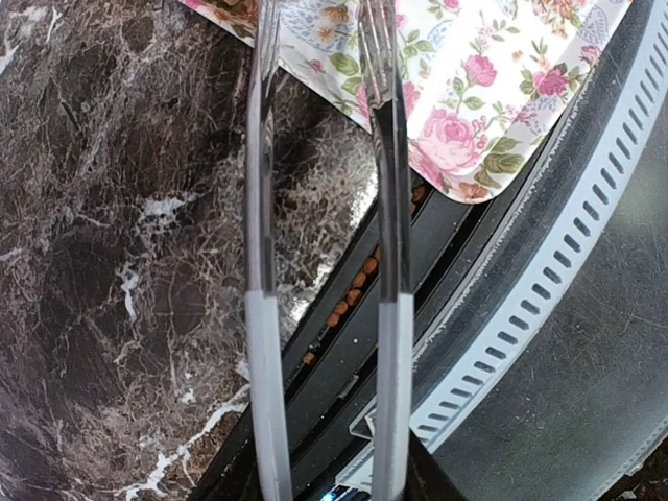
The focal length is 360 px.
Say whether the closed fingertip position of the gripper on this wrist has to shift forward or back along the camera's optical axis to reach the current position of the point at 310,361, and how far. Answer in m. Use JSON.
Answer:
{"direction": "forward", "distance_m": 0.092}

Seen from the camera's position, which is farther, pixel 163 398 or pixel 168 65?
pixel 163 398

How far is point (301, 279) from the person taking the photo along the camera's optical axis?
163 mm

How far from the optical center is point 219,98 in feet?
0.438

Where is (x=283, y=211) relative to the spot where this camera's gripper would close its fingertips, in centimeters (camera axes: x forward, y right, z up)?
(6.0, -2.0, 7.1)

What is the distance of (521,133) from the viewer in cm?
13.7

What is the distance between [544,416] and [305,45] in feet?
0.918

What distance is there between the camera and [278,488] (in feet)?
0.205

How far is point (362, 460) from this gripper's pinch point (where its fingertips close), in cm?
14.4

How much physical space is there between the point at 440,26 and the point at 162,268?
165 millimetres

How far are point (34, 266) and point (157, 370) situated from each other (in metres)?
0.090

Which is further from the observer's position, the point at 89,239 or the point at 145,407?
the point at 145,407

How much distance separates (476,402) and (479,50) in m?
0.197

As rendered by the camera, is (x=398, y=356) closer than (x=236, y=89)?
Yes

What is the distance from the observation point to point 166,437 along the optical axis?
19.4 cm

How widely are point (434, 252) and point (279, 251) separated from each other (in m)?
0.072

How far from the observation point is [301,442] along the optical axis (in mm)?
202

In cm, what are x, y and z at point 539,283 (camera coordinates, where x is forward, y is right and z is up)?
(17.3, 11.8, -1.7)

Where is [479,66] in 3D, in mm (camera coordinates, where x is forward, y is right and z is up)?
(132, 67, 81)

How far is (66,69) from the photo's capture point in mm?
120

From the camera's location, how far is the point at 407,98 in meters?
0.136

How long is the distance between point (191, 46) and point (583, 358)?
29.3 cm

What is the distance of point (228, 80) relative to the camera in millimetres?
131

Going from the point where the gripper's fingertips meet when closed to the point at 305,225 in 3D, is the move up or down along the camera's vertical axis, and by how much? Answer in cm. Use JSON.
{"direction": "up", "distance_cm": 6.5}

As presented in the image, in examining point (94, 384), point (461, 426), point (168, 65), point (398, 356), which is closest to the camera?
point (398, 356)

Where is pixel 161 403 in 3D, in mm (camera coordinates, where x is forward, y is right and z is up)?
(184, -97, -90)

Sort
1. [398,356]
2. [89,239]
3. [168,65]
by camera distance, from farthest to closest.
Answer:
[89,239] → [168,65] → [398,356]
